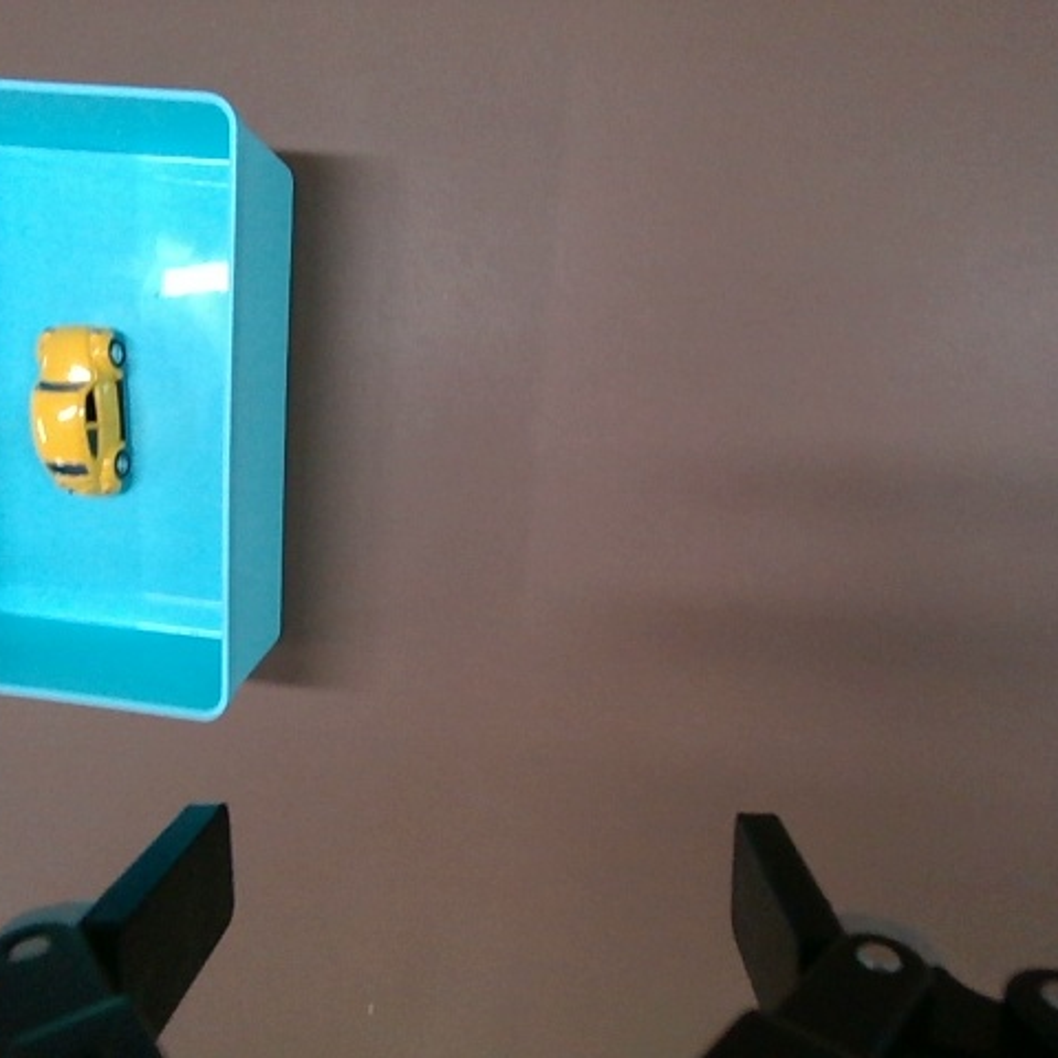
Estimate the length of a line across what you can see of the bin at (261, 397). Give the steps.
True size ≈ 32.4 cm
Opposite edges: (44, 698), (61, 85)
Size in pixels = sqrt((61 - 44)^2 + (698 - 85)^2) = 613 px
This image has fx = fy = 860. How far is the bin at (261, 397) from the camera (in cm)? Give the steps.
Distance from the camera = focal length * true size / size in pixels = 860 * 32.4 / 613 = 45.5 cm
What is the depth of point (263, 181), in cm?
45.6
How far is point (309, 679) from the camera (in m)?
0.57
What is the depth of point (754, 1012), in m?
0.09
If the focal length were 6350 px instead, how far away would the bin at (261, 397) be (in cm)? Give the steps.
Distance from the camera = focal length * true size / size in pixels = 6350 * 32.4 / 613 = 335.6 cm
